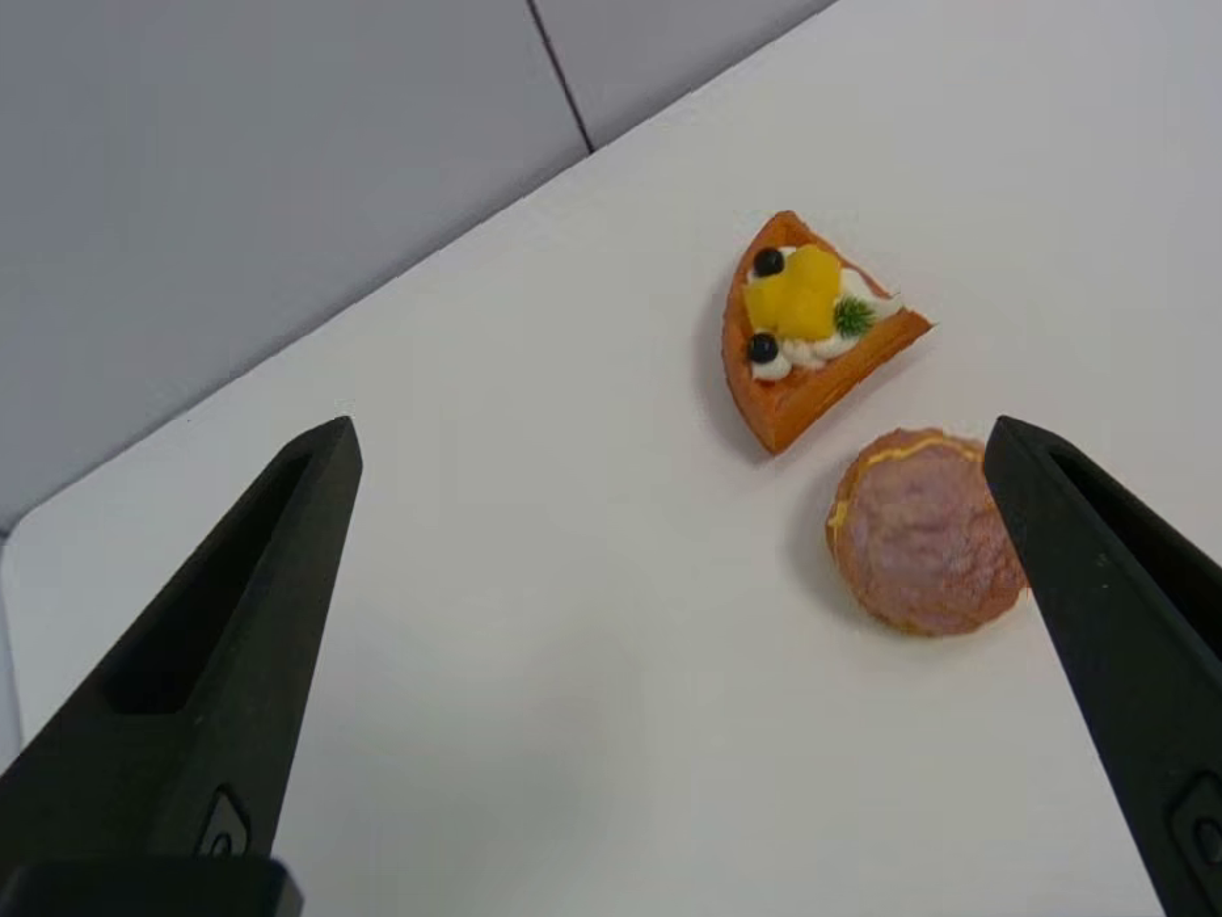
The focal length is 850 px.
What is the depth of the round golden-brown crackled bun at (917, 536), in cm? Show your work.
Actual size: about 7.4 cm
Edge pixels: (885, 435), (950, 636)
Size in the image = sqrt((950 - 885)^2 + (636 - 435)^2) = 211 px
Depth = focal length * actual size / size in the image = 850 * 7.4 / 211 = 29.8 cm
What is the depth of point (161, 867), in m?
0.06
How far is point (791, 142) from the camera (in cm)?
42.8
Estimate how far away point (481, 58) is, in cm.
39.5
